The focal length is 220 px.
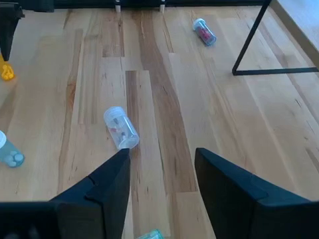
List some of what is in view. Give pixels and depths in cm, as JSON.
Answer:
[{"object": "small orange medicine bottle", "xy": [2, 68], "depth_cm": 34.1}]

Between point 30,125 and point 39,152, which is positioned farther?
point 30,125

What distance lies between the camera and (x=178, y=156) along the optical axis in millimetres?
312

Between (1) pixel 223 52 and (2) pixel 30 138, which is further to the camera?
(1) pixel 223 52

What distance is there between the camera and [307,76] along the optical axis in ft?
1.42

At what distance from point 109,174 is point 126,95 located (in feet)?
0.99

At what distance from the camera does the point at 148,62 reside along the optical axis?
0.42 meters

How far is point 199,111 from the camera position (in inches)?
14.23

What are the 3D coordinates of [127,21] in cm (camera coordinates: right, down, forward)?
(-7.4, -22.5, 48.8)

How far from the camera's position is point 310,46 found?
0.799 feet

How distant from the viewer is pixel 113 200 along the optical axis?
7.0 centimetres

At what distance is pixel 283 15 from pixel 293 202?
0.30 m

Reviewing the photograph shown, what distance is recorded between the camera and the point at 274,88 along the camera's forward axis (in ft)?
1.33

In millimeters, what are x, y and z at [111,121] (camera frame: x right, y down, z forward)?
(-71, 2, 310)

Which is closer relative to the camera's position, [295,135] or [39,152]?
[39,152]

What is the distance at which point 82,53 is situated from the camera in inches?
16.37

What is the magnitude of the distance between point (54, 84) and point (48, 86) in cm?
1.0

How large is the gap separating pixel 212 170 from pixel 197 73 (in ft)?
1.14
